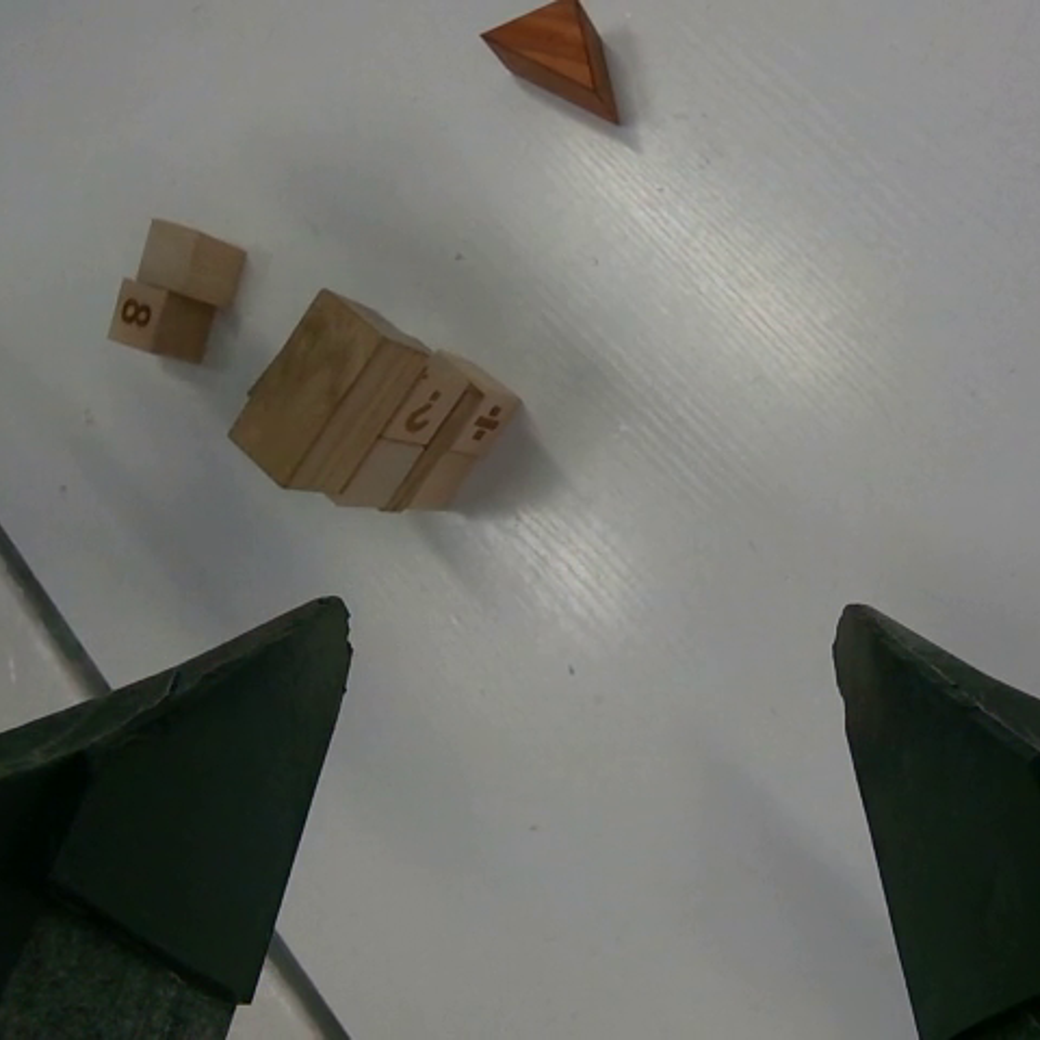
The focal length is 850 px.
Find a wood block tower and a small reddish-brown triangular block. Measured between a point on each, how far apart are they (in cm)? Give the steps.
Wood block tower: at (365, 417), depth ≈ 27.8 cm
Small reddish-brown triangular block: at (551, 48), depth ≈ 32.6 cm
Offset across the image ≈ 15.9 cm
Depth offset = 32.6 - 27.8 = 4.8 cm
Distance = √(offset across the image² + depth offset²) = √(15.9² + 4.8²) = 16.6 cm
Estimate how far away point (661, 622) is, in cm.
33.8
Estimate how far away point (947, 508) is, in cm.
30.5
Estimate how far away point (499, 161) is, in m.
0.36
